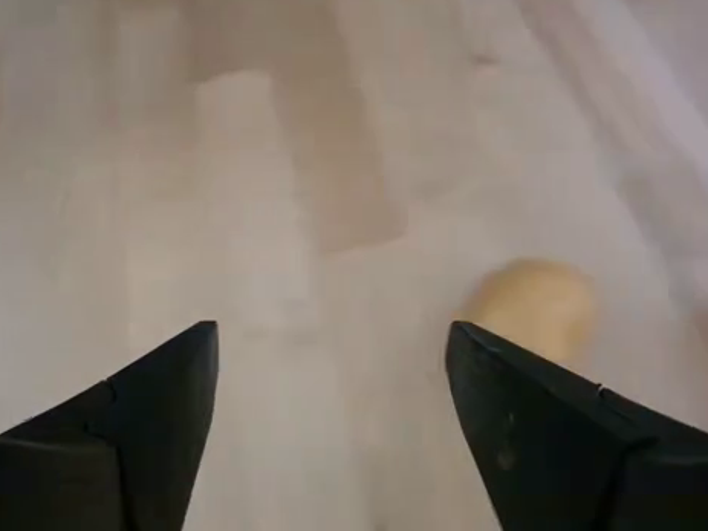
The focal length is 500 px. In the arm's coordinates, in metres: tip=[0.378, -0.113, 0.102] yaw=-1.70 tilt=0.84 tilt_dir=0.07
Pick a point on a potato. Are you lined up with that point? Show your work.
Potato: at (532, 308)
Spot straight below the gripper: (362, 422)
Gap right in the image ≈ 0.063 m
Gap up in the image ≈ 0.029 m
Image right, in the arm's axes = (cos(yaw), sin(yaw)) = (cos(-1.70), sin(-1.70)) = (-0.129, -0.992)
Image up, in the arm's axes = (-sin(yaw), cos(yaw)) = (0.992, -0.129)
Move = gap right * image right + gap up * image up = 0.063 * (-0.129, -0.992) + 0.029 * (0.992, -0.129) = (0.021, -0.066) m
New position = tip + move = (0.378, -0.113) + (0.021, -0.066) = (0.399, -0.179) m
Length of the move = sqrt(0.021^2 + (-0.066)^2) = 0.069 m
Lined up (within 0.02 m)? 0.069 >= 0.02, so no
